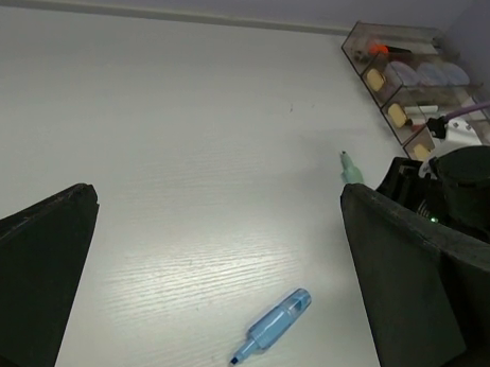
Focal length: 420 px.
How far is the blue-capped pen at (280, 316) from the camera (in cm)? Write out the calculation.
Physical size ~ 11.3 cm
Edges: (233, 364), (306, 291)
Size in the image = sqrt((306 - 233)**2 + (364 - 291)**2) = 103 px
Distance = focal length * physical size / size in the image = 420 * 11.3 / 103 = 46.1 cm
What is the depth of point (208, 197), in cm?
50.5
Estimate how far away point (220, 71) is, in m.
0.643
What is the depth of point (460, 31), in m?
0.936
